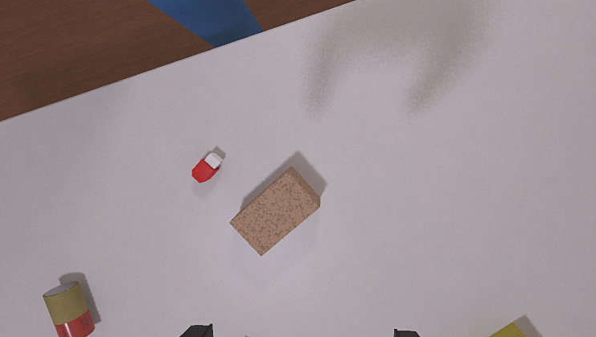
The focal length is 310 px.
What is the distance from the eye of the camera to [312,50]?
317 millimetres

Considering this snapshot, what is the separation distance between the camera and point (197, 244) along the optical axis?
0.359 meters

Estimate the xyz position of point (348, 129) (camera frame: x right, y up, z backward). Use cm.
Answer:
(5.5, 4.1, -32.6)

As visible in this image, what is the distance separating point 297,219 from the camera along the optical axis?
30.4 cm

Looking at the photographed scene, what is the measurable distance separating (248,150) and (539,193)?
1.053 ft

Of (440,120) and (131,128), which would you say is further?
(131,128)

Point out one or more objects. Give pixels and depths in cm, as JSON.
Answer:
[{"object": "plug", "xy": [207, 168], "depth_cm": 32.5}, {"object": "box", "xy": [276, 211], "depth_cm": 30.4}, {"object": "battery", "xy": [69, 312], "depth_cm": 35.3}]

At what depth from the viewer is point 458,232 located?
333mm

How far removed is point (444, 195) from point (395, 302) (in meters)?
0.139

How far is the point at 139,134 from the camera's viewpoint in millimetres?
345

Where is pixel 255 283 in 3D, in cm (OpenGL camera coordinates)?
(-5.0, -13.6, -36.1)

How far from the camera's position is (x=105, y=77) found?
1.170 metres

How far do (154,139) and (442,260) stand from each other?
35.1cm

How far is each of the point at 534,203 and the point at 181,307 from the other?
0.424 metres

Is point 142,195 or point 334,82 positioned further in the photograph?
point 142,195

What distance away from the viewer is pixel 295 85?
1.062ft

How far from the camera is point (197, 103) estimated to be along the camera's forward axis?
335 millimetres
